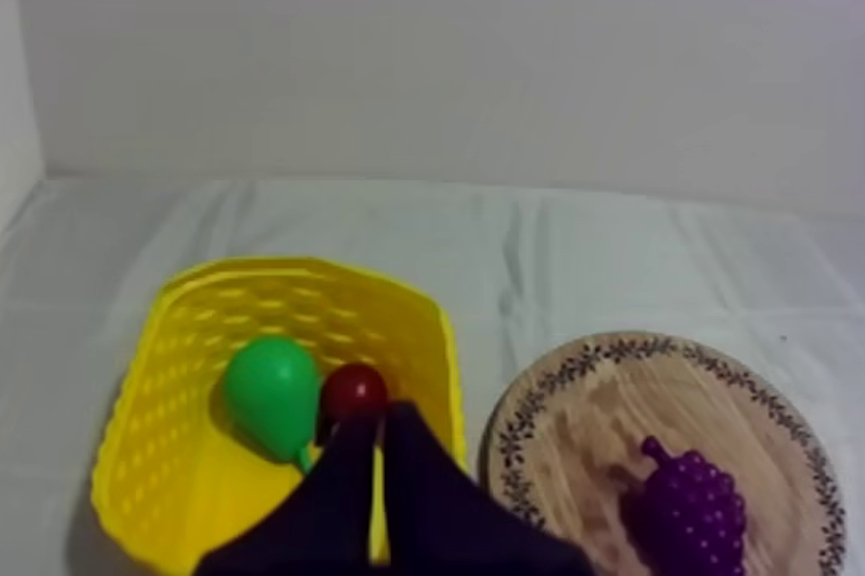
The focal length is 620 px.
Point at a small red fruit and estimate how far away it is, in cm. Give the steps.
Position in the image: (350, 394)
Endpoints: (319, 412), (382, 377)
Span in pixels = √((382 − 319)² + (412 − 377)²) = 72 px
Actual span ≈ 5.1 cm
Depth = focal length × actual span ÷ span in pixels = 620 × 5.1 ÷ 72 = 43.9 cm
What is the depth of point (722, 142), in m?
0.699
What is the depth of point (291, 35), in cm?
63.9
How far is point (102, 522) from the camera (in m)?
0.261
